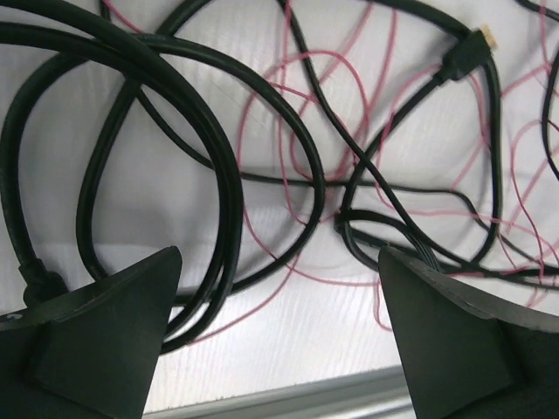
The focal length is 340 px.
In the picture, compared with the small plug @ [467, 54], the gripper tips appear lower.
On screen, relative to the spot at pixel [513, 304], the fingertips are higher.
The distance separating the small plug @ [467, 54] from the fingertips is 12.4 cm.
